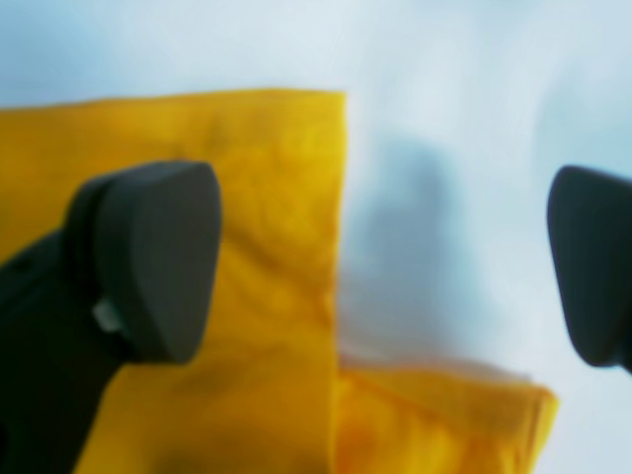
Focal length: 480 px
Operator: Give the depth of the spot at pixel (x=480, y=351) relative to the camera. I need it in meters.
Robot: Its depth is about 0.16m.
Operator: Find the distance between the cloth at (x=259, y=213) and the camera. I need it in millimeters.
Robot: Approximately 162mm.
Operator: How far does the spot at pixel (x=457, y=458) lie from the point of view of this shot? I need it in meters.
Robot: It's roughly 0.16m from the lens.
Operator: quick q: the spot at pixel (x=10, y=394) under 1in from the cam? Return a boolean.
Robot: False
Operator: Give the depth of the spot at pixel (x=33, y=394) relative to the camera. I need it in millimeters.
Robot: 67mm from the camera.
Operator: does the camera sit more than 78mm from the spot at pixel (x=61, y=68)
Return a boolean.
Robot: True
